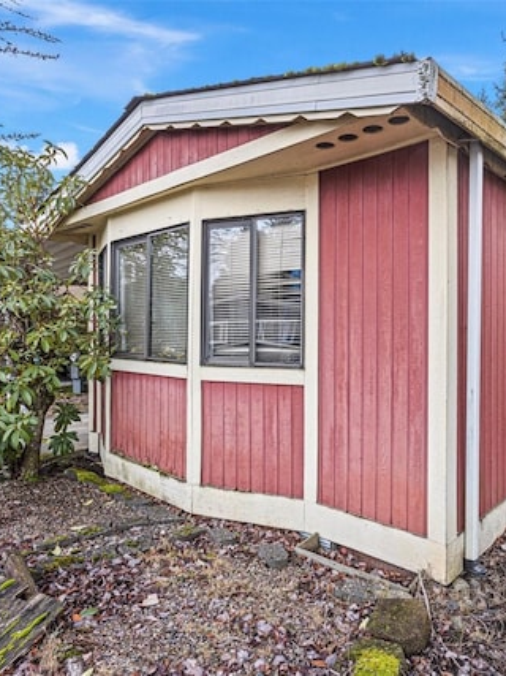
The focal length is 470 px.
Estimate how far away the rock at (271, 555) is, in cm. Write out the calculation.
Opposite edges: (257, 555), (290, 555)
Real size ≈ 22.8 cm
Size in pixels = 290 − 257 = 33 px
Depth = focal length × real size / size in pixels = 470 × 22.8 / 33 = 324.7 cm
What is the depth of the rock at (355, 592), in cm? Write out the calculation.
Opposite edges: (333, 590), (373, 595)
Real size ≈ 24.2 cm
Size in pixels = √((373 − 333)² + (595 − 590)²) = 40 px
Depth = focal length × real size / size in pixels = 470 × 24.2 / 40 = 284.4 cm
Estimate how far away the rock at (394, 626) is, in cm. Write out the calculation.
Opposite edges: (365, 627), (431, 627)
Real size ≈ 33.3 cm
Size in pixels = 431 − 365 = 66 px
Depth = focal length × real size / size in pixels = 470 × 33.3 / 66 = 237.1 cm
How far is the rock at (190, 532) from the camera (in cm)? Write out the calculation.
Opposite edges: (175, 539), (203, 526)
Real size ≈ 23.8 cm
Size in pixels = √((203 − 175)² + (539 − 526)²) = 31 px
Depth = focal length × real size / size in pixels = 470 × 23.8 / 31 = 360.8 cm
